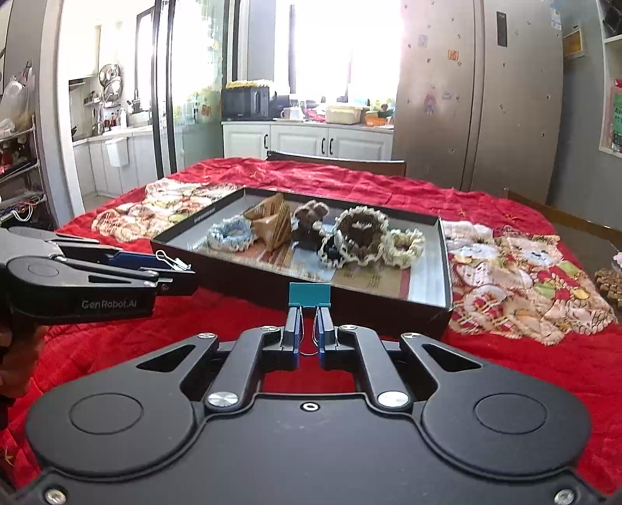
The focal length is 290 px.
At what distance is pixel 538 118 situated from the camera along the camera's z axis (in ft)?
3.317

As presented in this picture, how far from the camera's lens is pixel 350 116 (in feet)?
6.193

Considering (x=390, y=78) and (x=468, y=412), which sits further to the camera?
(x=390, y=78)

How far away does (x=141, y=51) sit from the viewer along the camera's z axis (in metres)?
2.659

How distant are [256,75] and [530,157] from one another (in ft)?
7.297

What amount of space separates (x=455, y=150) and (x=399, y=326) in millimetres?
1359

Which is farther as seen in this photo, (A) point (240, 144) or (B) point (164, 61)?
(A) point (240, 144)

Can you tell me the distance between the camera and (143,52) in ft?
8.728

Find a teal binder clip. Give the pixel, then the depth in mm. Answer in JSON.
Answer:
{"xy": [309, 293], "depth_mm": 161}

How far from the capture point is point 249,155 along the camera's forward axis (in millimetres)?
2167

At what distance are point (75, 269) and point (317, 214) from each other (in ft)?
0.921

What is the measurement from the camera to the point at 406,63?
3.883 ft

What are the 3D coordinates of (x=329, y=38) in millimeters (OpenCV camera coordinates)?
(166, -1717, 1960)

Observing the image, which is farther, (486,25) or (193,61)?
(193,61)

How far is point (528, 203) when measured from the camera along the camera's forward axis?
2.131 ft

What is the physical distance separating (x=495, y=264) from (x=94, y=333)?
484mm

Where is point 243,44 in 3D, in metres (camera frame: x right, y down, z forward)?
(-0.589, -1.798, 2.106)

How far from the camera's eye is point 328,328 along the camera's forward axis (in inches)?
4.33
